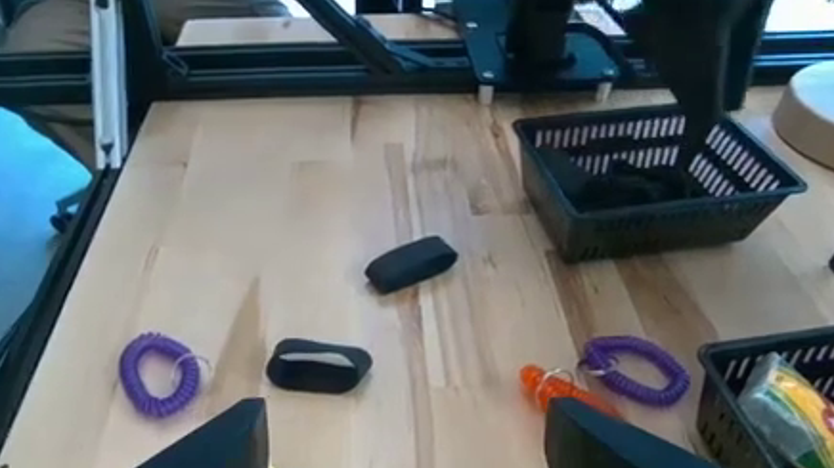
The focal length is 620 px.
The real width of the purple coil at (159, 407) is roughly 0.04 m.
The distance from the orange coil at (553, 381) to the black basket at (741, 172) is 0.22 m.
For the orange coil at (553, 381) versus the black basket at (741, 172), the deeper object is the black basket.
